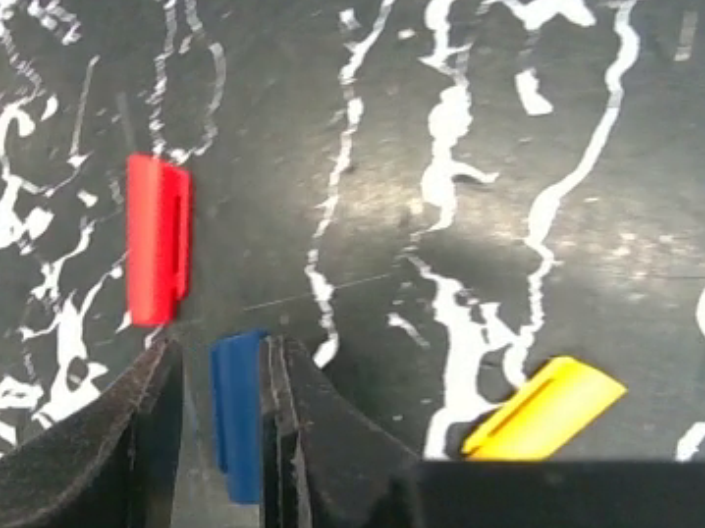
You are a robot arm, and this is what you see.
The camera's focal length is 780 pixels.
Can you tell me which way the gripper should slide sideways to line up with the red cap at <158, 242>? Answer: left
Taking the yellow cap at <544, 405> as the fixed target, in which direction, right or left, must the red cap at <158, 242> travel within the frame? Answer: right
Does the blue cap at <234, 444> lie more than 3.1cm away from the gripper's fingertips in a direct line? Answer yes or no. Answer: yes
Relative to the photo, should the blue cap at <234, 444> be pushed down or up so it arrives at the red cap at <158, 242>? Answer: up
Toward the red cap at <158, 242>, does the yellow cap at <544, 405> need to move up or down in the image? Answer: up
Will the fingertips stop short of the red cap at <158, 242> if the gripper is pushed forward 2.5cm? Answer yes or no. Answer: yes
